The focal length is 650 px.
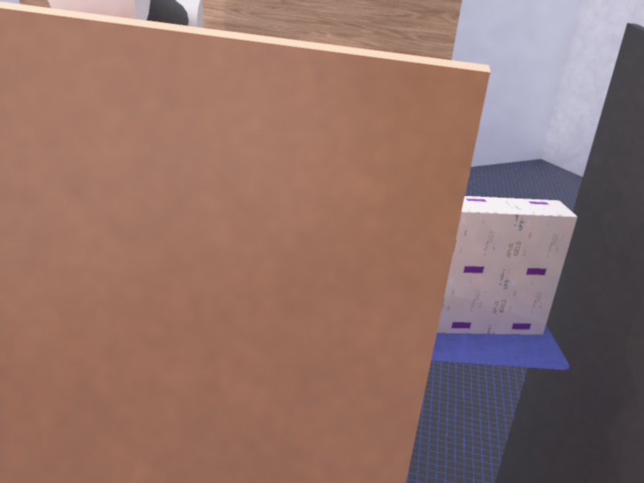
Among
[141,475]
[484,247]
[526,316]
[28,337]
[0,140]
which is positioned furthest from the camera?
[526,316]

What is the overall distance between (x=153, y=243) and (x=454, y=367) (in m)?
2.141

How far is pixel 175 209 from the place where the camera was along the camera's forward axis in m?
0.392

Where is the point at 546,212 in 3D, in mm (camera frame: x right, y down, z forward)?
(309, -39, 896)

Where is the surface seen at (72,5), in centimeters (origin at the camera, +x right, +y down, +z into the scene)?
(-28.3, -26.8, 73.7)

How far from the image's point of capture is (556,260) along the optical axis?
0.924 meters

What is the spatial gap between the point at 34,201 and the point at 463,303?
665mm

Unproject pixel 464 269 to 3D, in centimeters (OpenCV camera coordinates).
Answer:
(20.1, 3.9, 91.3)

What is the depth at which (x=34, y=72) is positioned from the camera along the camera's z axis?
37.2 centimetres

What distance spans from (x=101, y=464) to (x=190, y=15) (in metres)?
0.899

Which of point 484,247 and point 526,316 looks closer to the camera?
point 484,247

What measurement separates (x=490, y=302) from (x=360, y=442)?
551mm

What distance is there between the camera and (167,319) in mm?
427

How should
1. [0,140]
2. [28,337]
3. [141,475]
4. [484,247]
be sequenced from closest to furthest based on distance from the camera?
[0,140], [28,337], [141,475], [484,247]

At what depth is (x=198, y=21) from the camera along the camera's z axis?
3.942 feet

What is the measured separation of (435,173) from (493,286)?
61.6cm

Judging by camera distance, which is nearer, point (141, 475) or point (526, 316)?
point (141, 475)

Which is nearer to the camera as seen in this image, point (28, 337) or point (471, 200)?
point (28, 337)

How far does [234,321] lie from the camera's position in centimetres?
41.8

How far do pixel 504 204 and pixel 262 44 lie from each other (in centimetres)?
63.8

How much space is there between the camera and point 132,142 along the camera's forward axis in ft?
1.243

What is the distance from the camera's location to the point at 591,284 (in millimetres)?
1283

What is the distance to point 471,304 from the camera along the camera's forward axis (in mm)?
941
